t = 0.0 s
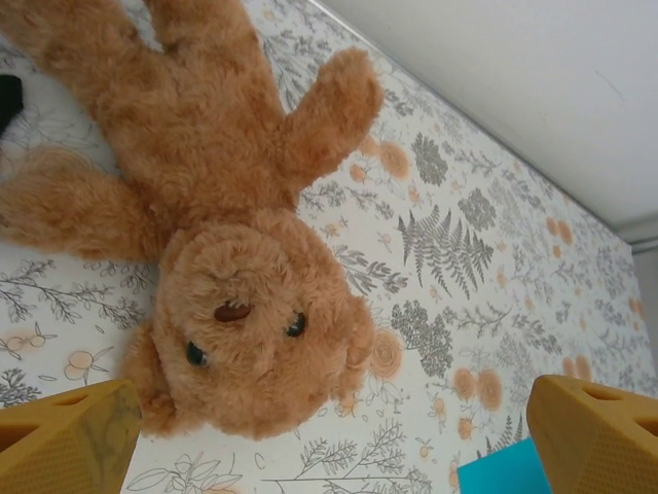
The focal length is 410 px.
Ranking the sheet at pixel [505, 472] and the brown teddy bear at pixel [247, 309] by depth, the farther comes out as the sheet.
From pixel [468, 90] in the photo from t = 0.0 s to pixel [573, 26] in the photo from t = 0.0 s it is 0.134 m.
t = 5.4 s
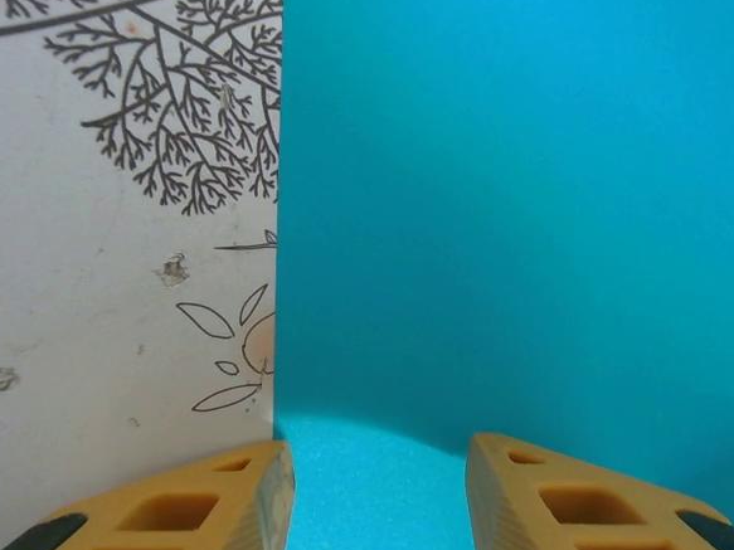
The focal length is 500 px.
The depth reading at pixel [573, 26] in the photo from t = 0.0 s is 0.453 m.
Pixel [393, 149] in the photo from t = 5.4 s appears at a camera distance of 0.082 m.
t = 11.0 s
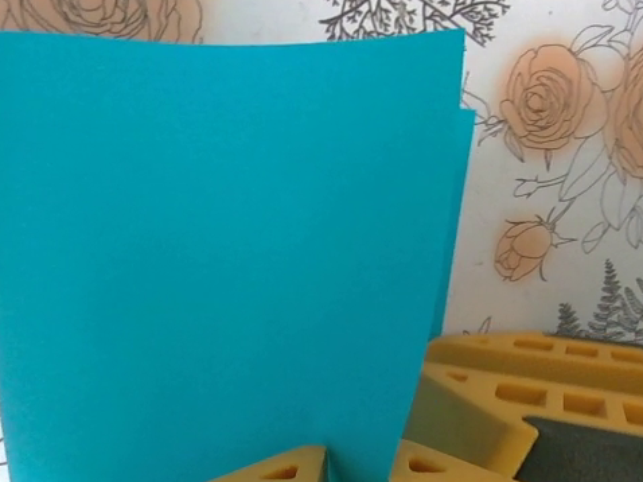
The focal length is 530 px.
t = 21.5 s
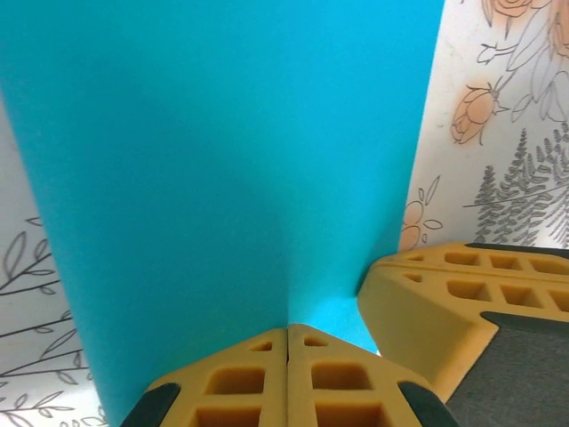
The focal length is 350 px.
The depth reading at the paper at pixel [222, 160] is 0.070 m.
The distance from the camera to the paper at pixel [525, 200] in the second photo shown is 0.090 m.
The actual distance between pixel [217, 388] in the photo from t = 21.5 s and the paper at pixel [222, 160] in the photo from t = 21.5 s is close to 0.046 m.
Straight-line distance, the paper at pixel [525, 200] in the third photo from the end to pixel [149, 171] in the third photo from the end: 0.063 m.
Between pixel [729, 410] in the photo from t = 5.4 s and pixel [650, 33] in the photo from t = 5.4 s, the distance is 0.090 m.
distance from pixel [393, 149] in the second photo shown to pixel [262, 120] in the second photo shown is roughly 0.022 m
